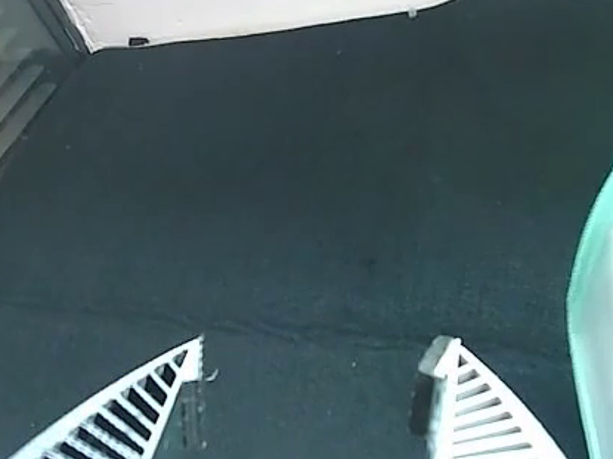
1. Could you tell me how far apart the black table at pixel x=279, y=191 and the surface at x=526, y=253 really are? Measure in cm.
18cm
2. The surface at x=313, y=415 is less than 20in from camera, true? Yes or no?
yes
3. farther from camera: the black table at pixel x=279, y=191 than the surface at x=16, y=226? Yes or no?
no
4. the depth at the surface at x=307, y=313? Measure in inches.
16in
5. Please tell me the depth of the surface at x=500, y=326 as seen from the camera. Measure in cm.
36cm
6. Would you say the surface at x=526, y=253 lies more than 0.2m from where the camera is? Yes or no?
yes
